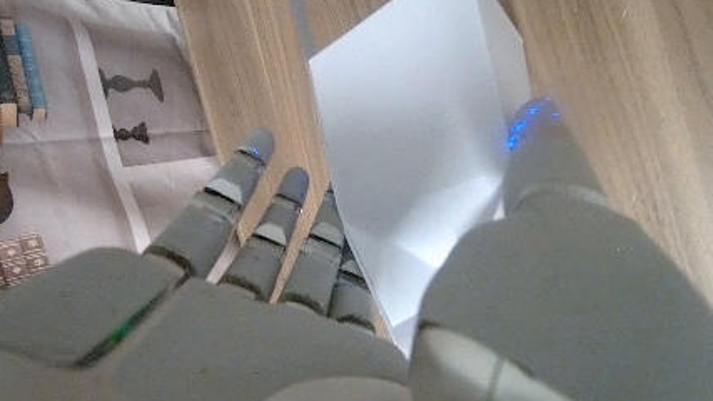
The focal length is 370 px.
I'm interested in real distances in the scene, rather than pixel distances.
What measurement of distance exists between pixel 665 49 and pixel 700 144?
5.3 centimetres

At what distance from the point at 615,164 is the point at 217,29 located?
0.482 metres

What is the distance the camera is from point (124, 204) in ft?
1.599

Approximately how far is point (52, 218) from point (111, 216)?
60 millimetres

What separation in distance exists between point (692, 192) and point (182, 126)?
0.578 metres

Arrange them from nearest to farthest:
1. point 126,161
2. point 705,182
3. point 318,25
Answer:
point 705,182 → point 318,25 → point 126,161

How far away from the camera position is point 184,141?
561mm

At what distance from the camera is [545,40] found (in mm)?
257

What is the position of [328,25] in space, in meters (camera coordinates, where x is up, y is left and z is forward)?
(0.161, 0.029, 0.378)

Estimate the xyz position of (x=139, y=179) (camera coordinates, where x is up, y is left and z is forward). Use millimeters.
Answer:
(26, 301, 508)

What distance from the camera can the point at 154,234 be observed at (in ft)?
1.641

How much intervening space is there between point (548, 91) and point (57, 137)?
537mm

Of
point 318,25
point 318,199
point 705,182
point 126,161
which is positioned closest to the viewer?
point 705,182

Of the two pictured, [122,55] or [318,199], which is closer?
[318,199]

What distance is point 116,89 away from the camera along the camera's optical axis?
50.8cm

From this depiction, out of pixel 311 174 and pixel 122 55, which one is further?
pixel 122 55

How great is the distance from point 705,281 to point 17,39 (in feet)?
2.246

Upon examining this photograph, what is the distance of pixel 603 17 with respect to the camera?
0.234 metres

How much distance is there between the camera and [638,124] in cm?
23.1

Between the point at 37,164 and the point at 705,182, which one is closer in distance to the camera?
the point at 705,182

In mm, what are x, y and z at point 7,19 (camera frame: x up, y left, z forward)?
(199, 417, 440)

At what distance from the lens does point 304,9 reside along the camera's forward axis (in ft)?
1.299

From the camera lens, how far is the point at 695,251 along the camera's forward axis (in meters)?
0.223
